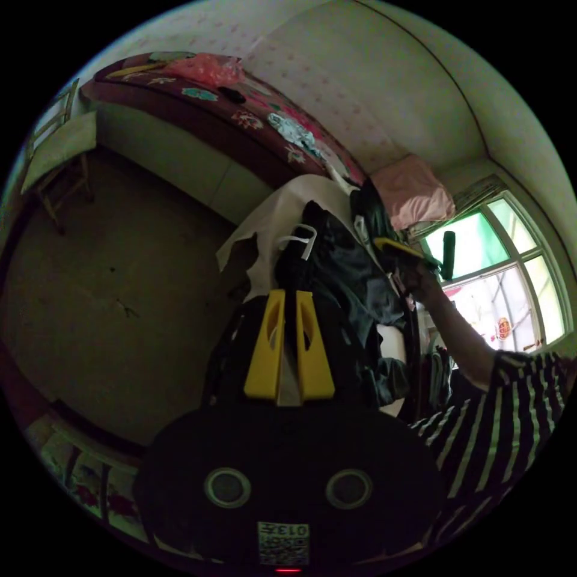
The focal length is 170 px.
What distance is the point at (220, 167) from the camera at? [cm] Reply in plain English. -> Along the camera's viewing axis, the point at (220, 167) is 69.7 cm out.
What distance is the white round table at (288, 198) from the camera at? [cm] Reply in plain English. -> Along the camera's viewing axis, the white round table at (288, 198) is 42.3 cm out.
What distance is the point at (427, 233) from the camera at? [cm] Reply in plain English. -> Along the camera's viewing axis, the point at (427, 233) is 188.5 cm out.
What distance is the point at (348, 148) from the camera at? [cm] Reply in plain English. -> Along the camera's viewing axis, the point at (348, 148) is 204.7 cm out.
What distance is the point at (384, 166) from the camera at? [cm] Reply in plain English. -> Along the camera's viewing axis, the point at (384, 166) is 213.2 cm out.
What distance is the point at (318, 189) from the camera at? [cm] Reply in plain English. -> Along the camera's viewing axis, the point at (318, 189) is 57.0 cm out.
